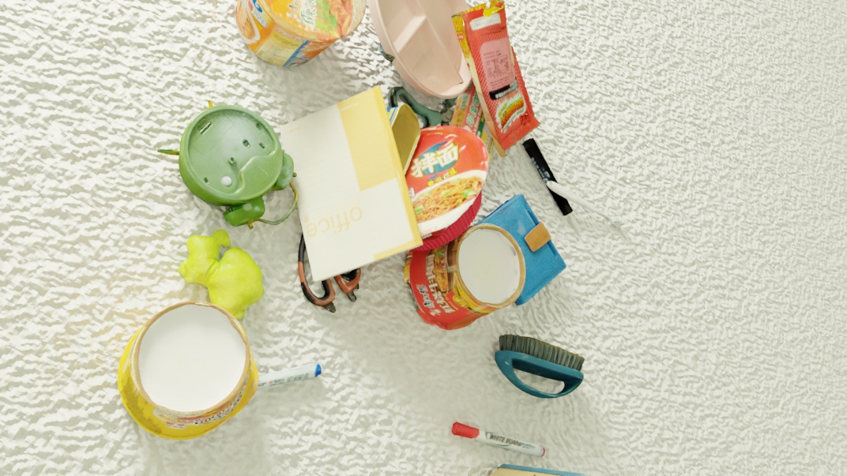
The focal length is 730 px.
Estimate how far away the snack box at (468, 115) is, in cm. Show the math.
Opposite edges: (467, 88), (490, 154)
Physical span across the line of sight ≈ 10.3 cm
Apparent span = √((490 - 467)² + (154 - 88)²) = 70 px
Distance from the camera = focal length · physical span / apparent span = 730 · 10.3 / 70 = 107.4 cm
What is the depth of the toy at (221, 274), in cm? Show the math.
Opposite edges: (188, 239), (257, 301)
Physical span across the line of sight ≈ 10.5 cm
Apparent span = √((257 - 188)² + (301 - 239)²) = 93 px
Distance from the camera = focal length · physical span / apparent span = 730 · 10.5 / 93 = 82.4 cm
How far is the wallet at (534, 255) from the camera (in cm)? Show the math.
Opposite edges: (497, 208), (542, 288)
Physical span across the line of sight ≈ 13.3 cm
Apparent span = √((542 - 497)² + (288 - 208)²) = 92 px
Distance from the camera = focal length · physical span / apparent span = 730 · 13.3 / 92 = 105.5 cm
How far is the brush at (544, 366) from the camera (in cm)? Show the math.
Opposite edges: (495, 353), (580, 383)
Physical span across the line of sight ≈ 12.4 cm
Apparent span = √((580 - 495)² + (383 - 353)²) = 90 px
Distance from the camera = focal length · physical span / apparent span = 730 · 12.4 / 90 = 100.6 cm
